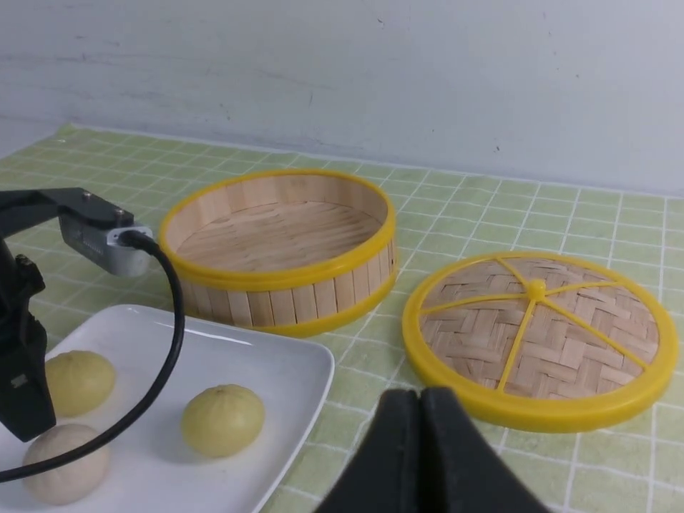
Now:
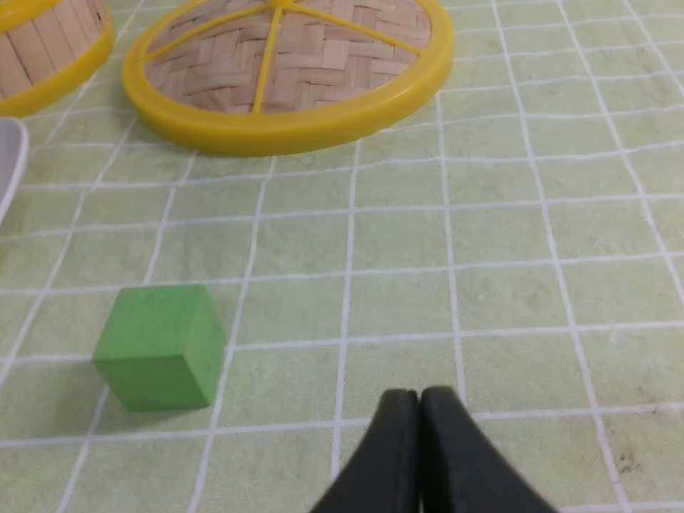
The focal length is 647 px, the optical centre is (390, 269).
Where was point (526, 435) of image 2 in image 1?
out of view
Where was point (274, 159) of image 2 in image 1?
[506, 432]
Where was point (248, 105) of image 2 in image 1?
[495, 381]
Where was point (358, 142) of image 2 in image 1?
[578, 436]
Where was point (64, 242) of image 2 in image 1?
[342, 461]
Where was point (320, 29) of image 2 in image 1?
[563, 327]
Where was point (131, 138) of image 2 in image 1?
[399, 376]
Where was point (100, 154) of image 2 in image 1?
[375, 385]
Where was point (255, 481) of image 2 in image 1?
out of view
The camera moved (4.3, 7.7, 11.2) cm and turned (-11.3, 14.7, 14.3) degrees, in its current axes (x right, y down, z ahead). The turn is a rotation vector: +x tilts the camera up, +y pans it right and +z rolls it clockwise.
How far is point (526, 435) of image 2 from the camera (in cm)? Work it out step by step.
In image 1: out of view, so can't triangulate
Estimated depth ≈ 23.8 cm
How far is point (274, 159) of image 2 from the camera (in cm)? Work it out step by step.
In image 1: (506, 432)
Lens distortion: small
Without the rotation = (506, 432) rotated by (11.3, -14.7, -14.3) degrees = (358, 288)
Disparity in y = 288 - 159 = 129 px
Pixels from centre = 288 - 269 = 19 px
Depth = (focal length · move down - pixels from centre · move ahead) / disparity = (647 · 7.7 - 19 · 11.2) / 129 = (4981.9 - 212.8) / 129 = 4769.1 / 129 = 37.0 cm
